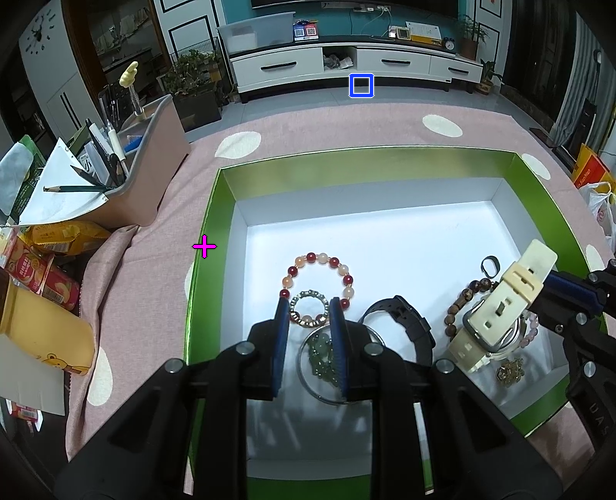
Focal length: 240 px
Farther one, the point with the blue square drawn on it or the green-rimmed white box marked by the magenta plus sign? The point with the blue square drawn on it
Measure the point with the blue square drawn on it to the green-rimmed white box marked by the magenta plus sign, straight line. 182.0 cm
